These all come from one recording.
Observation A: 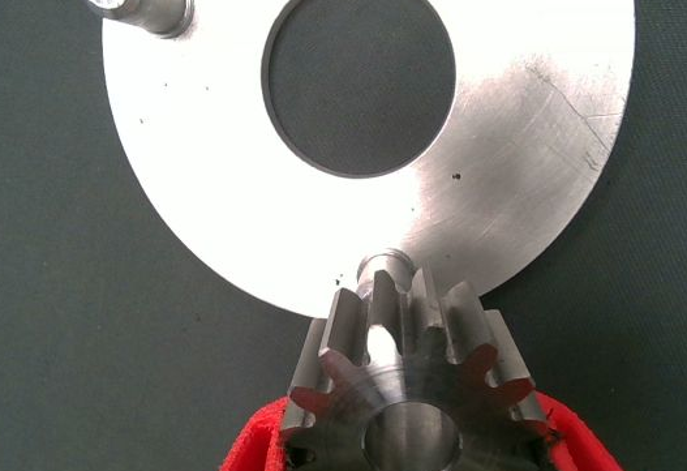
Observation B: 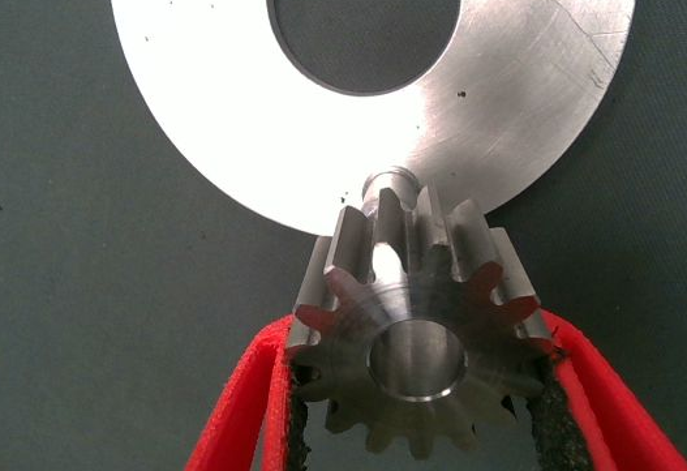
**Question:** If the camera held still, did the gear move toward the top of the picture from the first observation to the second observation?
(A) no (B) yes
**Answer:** B

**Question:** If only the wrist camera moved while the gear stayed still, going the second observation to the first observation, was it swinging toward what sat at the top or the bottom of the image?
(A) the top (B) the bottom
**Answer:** A

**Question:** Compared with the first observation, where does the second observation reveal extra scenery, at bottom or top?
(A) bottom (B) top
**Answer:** A

